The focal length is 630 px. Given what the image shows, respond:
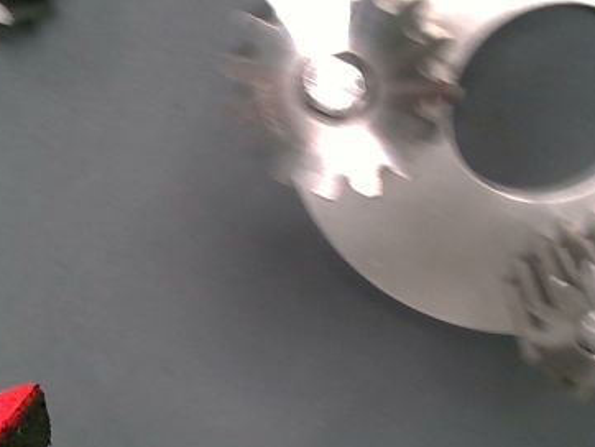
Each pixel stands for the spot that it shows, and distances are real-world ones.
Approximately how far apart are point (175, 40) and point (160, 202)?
49mm

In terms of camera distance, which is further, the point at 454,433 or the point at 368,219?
the point at 454,433

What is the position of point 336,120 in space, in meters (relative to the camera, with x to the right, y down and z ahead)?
(0.008, -0.022, 0.136)

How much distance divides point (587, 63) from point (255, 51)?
8.5cm

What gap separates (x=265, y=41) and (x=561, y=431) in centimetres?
16.6

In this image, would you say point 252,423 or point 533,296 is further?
point 252,423

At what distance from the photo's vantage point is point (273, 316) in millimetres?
204

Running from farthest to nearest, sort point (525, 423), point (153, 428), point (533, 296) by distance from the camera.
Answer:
point (153, 428) > point (525, 423) > point (533, 296)

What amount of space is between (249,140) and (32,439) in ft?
0.356

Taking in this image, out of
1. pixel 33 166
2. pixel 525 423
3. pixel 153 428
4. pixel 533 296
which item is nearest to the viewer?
pixel 533 296

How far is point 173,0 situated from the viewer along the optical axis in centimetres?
16.5

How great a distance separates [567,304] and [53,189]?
150mm

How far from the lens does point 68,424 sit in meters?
0.236

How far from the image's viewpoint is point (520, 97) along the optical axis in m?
0.163

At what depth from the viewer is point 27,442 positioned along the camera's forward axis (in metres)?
0.087

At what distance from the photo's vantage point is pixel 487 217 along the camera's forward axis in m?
0.172

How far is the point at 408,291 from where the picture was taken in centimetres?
18.4

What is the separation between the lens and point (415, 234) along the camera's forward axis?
177 millimetres

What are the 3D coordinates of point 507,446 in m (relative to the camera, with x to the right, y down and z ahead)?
(0.073, 0.078, 0.216)

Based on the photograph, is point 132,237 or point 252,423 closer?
point 132,237

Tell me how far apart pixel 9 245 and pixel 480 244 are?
14.7 cm

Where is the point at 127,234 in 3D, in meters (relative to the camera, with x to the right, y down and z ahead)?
(-0.053, 0.003, 0.197)

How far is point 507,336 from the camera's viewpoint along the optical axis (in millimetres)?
197
